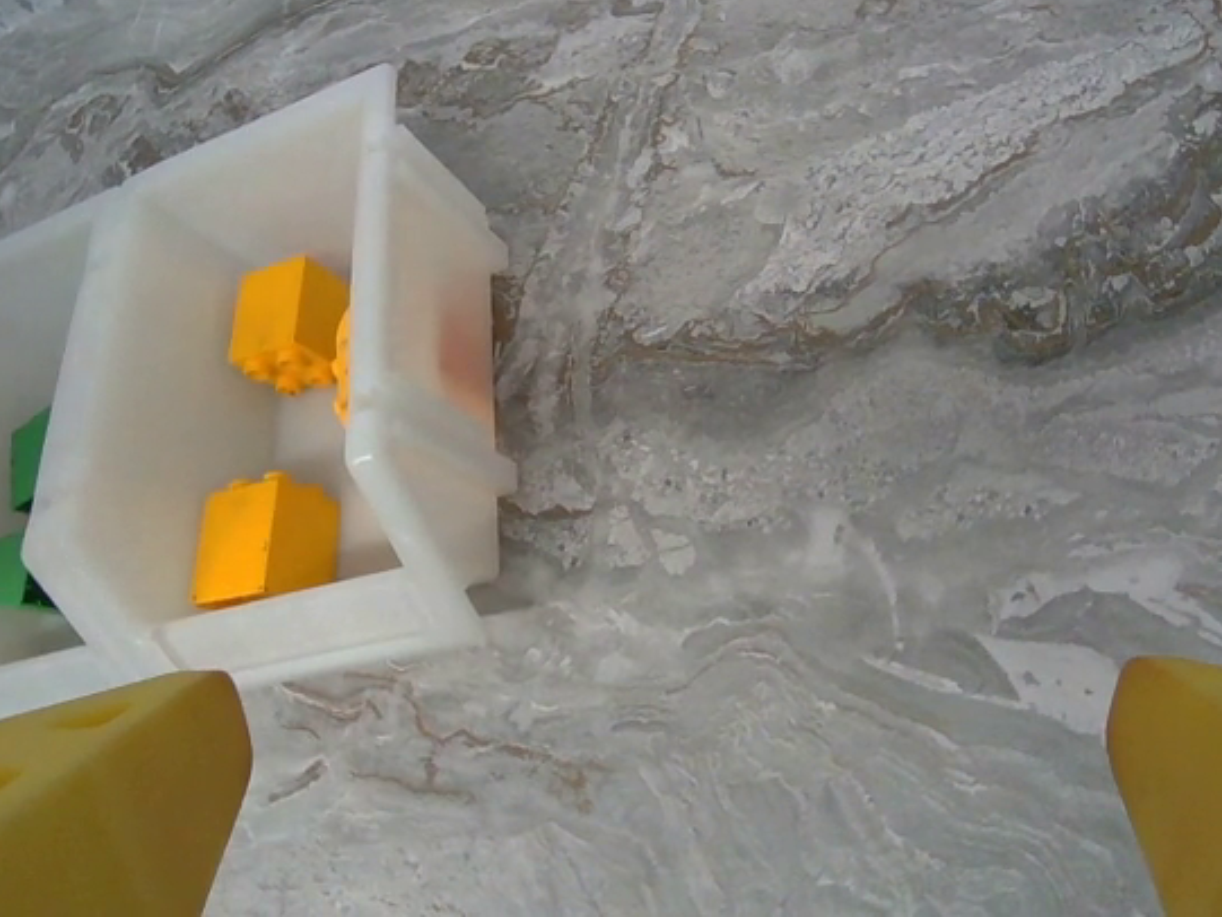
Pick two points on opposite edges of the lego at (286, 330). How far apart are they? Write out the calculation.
Physical size: about 5.1 cm
Opposite edges: (275, 387), (301, 256)
Size in pixels = sqrt((301 - 275)^2 + (387 - 256)^2) = 134 px
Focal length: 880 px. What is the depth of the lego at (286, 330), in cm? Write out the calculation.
Depth = focal length * physical size / size in pixels = 880 * 5.1 / 134 = 33.5 cm
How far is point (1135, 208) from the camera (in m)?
0.252
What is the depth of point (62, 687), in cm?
28.9
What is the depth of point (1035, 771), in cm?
20.9
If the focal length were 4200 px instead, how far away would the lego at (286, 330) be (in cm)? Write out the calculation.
Depth = focal length * physical size / size in pixels = 4200 * 5.1 / 134 = 159.9 cm
